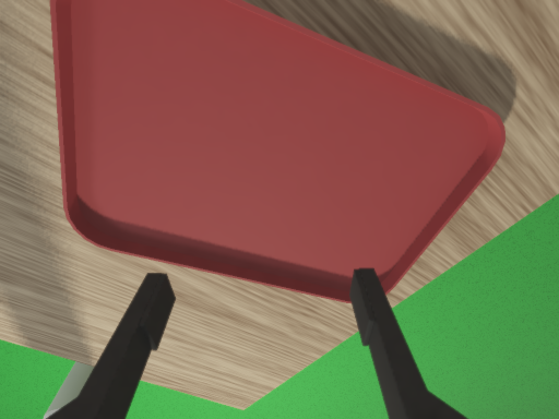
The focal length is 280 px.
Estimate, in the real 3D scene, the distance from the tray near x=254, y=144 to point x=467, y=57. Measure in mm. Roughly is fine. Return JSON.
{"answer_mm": 136}
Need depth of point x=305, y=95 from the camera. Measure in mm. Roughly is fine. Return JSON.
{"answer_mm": 168}
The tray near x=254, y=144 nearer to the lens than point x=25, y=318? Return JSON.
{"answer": true}
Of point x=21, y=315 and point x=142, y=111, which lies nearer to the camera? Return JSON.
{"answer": "point x=142, y=111"}
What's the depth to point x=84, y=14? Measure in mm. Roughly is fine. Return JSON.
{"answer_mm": 144}
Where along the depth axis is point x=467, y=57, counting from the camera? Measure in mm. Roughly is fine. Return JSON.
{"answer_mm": 162}
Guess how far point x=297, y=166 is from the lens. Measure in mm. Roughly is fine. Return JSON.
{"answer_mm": 193}
